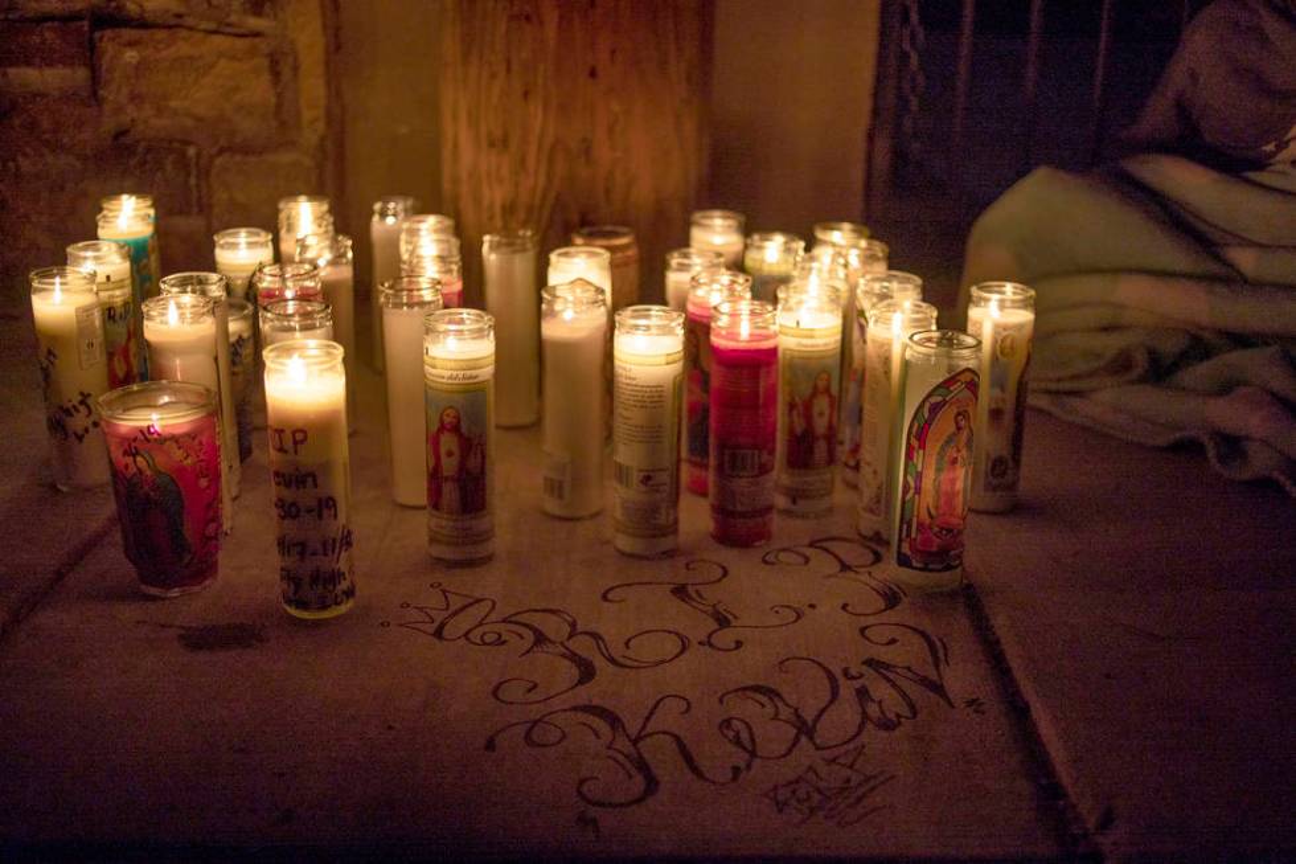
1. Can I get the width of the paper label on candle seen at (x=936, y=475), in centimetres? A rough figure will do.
5 centimetres
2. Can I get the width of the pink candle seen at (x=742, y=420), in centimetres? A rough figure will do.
5 centimetres
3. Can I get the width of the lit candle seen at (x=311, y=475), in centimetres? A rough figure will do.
6 centimetres
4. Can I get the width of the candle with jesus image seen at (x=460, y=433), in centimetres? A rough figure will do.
5 centimetres
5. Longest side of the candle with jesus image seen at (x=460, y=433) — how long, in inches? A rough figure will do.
8 inches
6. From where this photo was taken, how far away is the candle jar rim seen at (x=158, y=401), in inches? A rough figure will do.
62 inches
